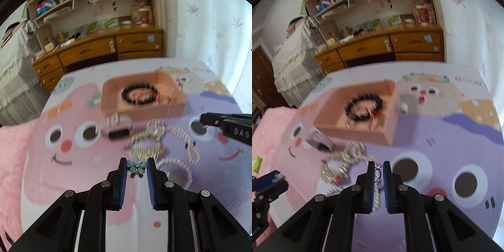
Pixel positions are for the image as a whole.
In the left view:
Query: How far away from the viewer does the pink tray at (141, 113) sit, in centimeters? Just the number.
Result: 24.0
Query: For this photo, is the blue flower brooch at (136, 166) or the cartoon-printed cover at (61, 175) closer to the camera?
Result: blue flower brooch
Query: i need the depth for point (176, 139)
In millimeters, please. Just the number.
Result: 227
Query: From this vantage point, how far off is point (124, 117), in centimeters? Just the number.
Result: 21.5
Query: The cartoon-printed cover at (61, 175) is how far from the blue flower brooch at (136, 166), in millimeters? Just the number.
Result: 195
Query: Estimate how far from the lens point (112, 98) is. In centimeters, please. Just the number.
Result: 31.8
